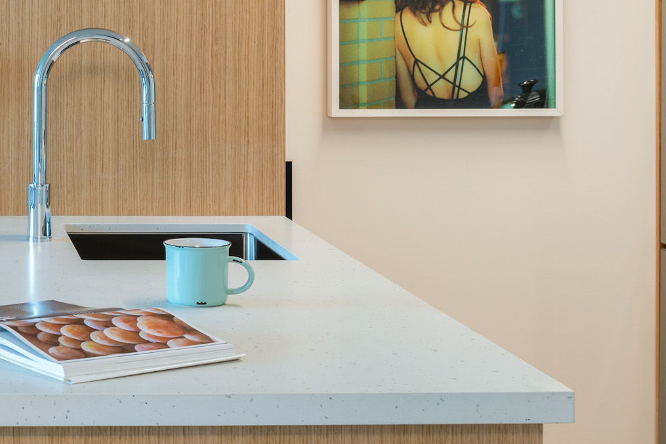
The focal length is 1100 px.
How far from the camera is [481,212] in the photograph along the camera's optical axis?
3.21m

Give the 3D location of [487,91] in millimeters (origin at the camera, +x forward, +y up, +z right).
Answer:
(3122, 361, 425)

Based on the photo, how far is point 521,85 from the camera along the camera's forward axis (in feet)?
10.3

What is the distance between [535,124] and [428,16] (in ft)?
1.45

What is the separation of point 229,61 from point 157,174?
0.31 m

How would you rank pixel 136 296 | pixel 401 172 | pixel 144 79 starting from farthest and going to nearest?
pixel 401 172, pixel 144 79, pixel 136 296

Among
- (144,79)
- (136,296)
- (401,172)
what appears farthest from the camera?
(401,172)

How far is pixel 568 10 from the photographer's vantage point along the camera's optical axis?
318 cm

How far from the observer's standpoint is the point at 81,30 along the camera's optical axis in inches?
88.1

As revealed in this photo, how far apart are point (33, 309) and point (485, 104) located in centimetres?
203

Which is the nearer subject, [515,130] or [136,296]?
[136,296]

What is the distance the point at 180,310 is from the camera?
1448 millimetres

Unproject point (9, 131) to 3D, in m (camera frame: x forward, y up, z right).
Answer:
(2.44, 0.21, -0.73)

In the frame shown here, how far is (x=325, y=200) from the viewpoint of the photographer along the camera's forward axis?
3.16 meters

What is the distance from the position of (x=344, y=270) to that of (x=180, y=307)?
402 millimetres

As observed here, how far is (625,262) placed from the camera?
3.27m

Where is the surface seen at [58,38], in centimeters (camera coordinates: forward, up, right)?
(237, 40, -60)

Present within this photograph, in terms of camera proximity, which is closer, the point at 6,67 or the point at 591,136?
the point at 6,67

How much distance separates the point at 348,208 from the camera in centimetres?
317

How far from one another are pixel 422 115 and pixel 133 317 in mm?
1960

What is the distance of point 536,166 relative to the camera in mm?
3213

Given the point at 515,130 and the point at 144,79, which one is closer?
the point at 144,79

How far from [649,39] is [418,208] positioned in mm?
802
